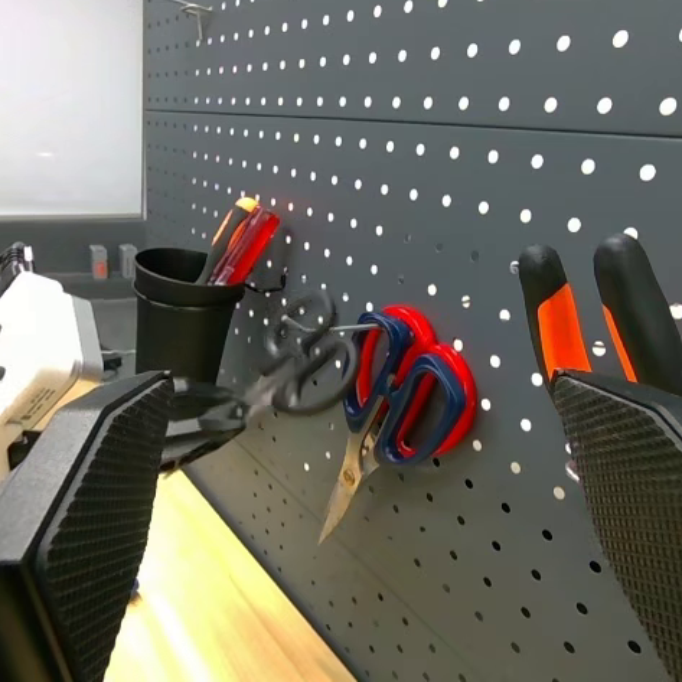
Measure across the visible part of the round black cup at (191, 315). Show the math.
Real span ≈ 6.8 cm
Edges: (137, 307), (230, 321)
Apparent span = √((230 − 137)² + (321 − 307)²) = 94 px
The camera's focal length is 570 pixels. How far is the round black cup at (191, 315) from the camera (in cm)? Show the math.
Distance = focal length × real span ÷ apparent span = 570 × 6.8 ÷ 94 = 41.2 cm
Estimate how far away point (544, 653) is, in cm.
26.9
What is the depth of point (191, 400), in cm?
26.4
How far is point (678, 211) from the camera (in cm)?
19.4
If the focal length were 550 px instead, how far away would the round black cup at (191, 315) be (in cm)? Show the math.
Distance = focal length × real span ÷ apparent span = 550 × 6.8 ÷ 94 = 39.8 cm
